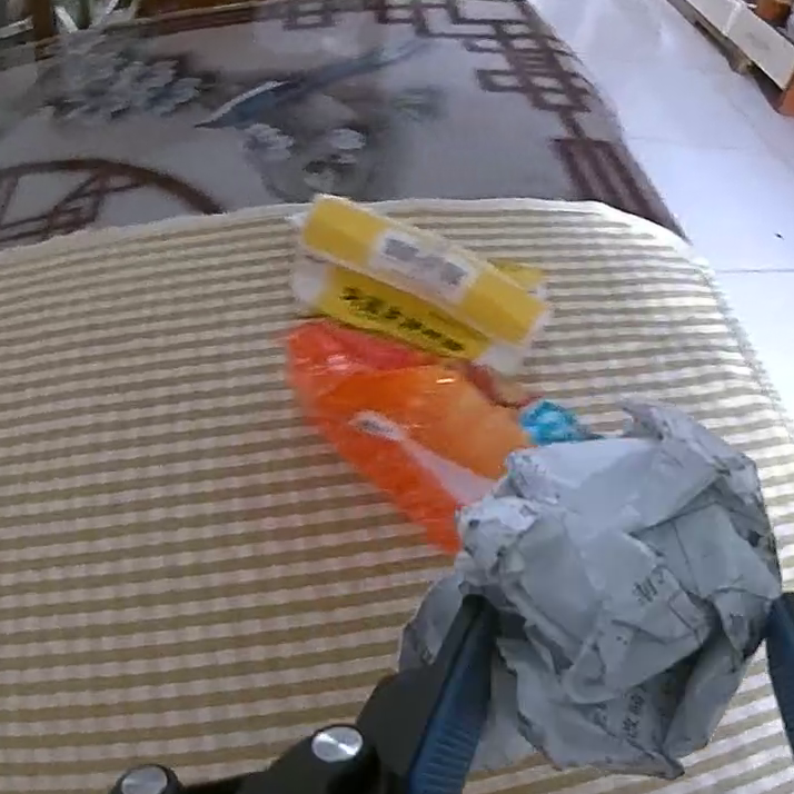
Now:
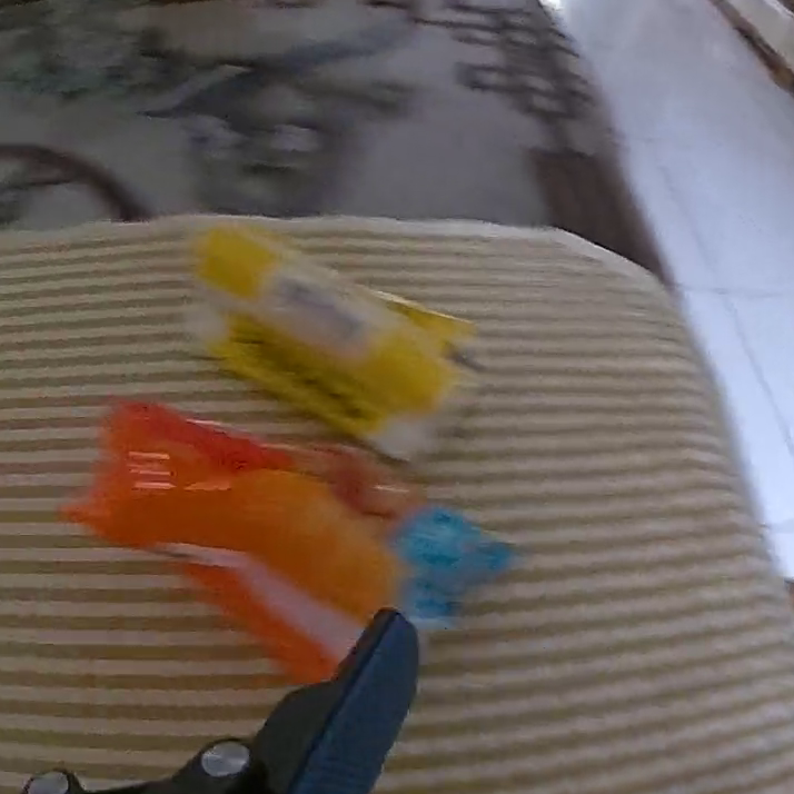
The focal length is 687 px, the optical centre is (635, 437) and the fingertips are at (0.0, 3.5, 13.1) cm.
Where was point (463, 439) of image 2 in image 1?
[544, 365]
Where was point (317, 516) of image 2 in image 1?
[464, 399]
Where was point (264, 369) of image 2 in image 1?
[372, 319]
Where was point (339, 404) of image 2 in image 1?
[441, 340]
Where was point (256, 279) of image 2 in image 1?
[367, 243]
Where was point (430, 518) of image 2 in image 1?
[545, 409]
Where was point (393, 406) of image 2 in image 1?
[488, 339]
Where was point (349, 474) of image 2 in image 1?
[479, 375]
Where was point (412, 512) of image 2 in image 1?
[530, 404]
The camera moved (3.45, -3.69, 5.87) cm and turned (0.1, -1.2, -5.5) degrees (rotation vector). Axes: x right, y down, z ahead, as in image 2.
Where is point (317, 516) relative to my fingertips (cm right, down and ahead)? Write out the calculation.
Match in image 1: (464, 399)
Lens distortion: too large to triangulate
Depth by eye: about 16.0 cm
Right of the camera: about -8.1 cm
Down from the camera: about 2.0 cm
From the fingertips = (right, down, depth) - fingertips = (-8.1, 2.0, 16.0) - (0.0, 3.5, 13.1) = (-8.1, -1.5, 2.9) cm
Would closing now pinch that exact spot? no
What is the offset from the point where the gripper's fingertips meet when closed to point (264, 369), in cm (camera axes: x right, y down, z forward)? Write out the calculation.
Match in image 1: (372, 319)
Lens distortion: too large to triangulate
Depth by eye: about 23.2 cm
Right of the camera: about -14.1 cm
Down from the camera: about -2.6 cm
From the fingertips = (right, down, depth) - fingertips = (-14.1, -2.6, 23.2) - (0.0, 3.5, 13.1) = (-14.1, -6.1, 10.1) cm
Would closing now pinch that exact spot? no
